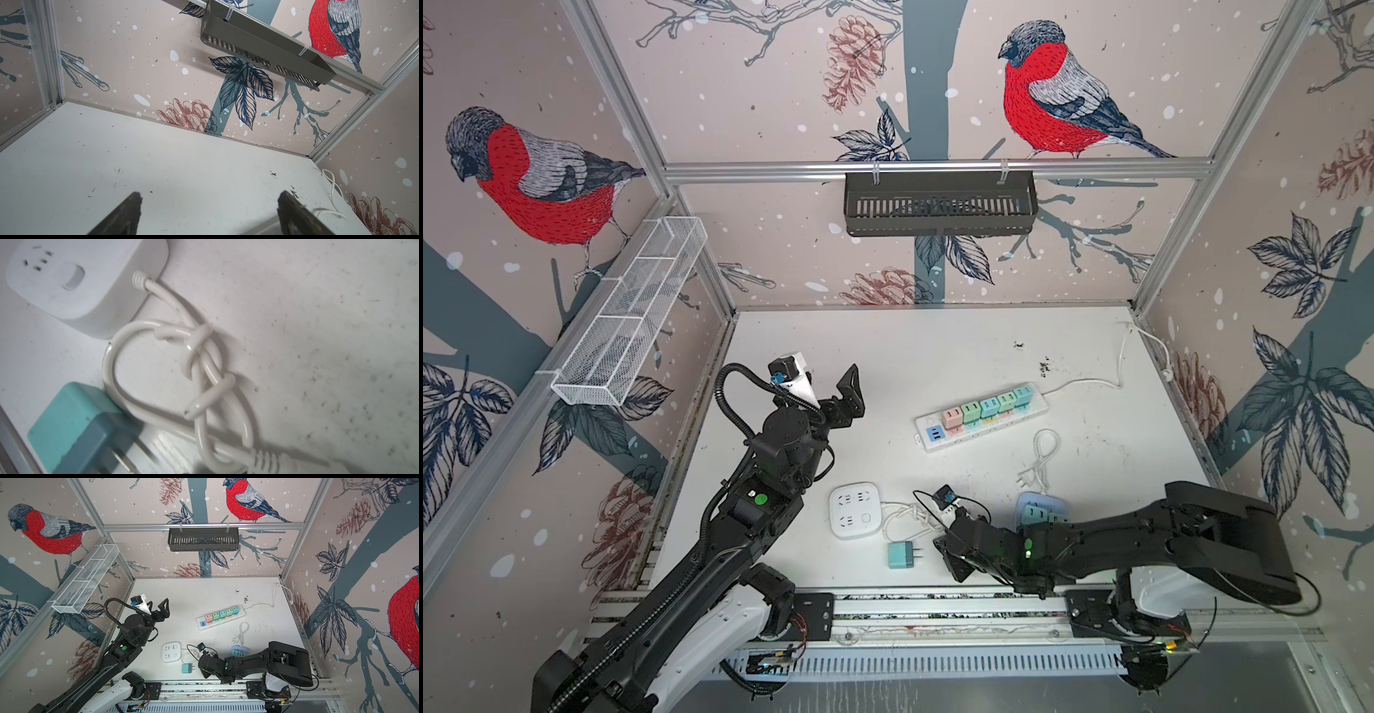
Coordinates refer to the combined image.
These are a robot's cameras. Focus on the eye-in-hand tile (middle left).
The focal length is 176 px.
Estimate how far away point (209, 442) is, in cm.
9.1
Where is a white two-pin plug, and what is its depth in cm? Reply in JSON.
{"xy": [285, 471], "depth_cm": 7.7}
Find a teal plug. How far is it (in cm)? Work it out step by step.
Position in the image: (74, 433)
Opposite edges: (47, 407), (112, 470)
Apparent size = √((112 − 47)² + (470 − 407)²) = 91 px
Actual size ≈ 5.0 cm
Distance from the camera = focal length × actual size / apparent size = 176 × 5.0 / 91 = 9.7 cm
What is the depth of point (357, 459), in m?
0.09
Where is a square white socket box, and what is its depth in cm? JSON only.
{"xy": [80, 274], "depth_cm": 10.9}
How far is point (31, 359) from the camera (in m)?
0.14
